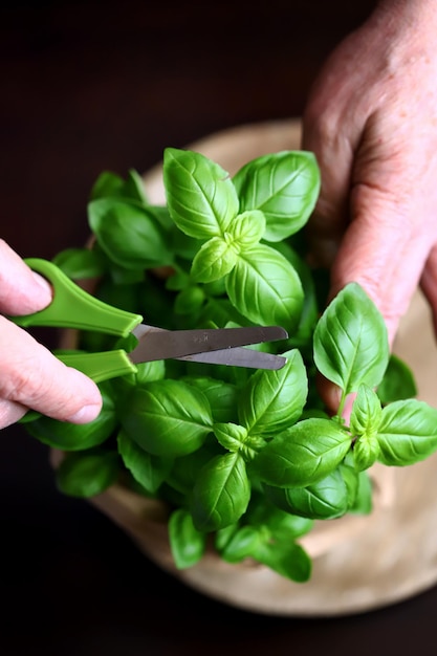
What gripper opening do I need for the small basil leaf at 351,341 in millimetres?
Width-wise, the small basil leaf at 351,341 comes in at 30mm.
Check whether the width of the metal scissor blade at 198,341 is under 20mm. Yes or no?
yes
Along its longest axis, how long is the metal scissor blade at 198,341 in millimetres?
Lengthwise, the metal scissor blade at 198,341 comes in at around 64mm.
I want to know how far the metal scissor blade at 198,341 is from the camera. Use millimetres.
The metal scissor blade at 198,341 lies at roughly 472mm from the camera.
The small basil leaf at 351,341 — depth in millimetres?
The depth of the small basil leaf at 351,341 is 475mm.
